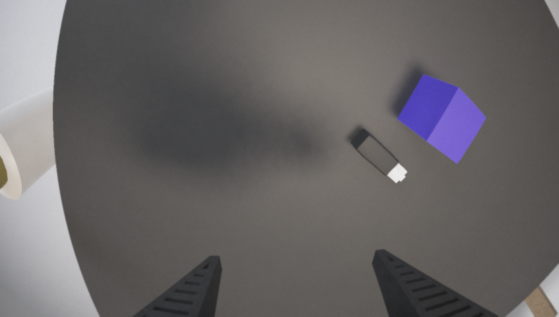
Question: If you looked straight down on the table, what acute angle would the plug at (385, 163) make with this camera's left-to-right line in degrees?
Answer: About 38°

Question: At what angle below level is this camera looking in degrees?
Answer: About 62°

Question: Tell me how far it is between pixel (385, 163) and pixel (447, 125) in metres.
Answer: About 0.050 metres

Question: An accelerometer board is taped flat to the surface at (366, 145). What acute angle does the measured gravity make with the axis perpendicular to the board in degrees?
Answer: About 6°

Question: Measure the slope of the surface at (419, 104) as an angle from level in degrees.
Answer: About 90°

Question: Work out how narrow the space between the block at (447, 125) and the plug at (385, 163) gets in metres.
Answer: About 0.020 metres

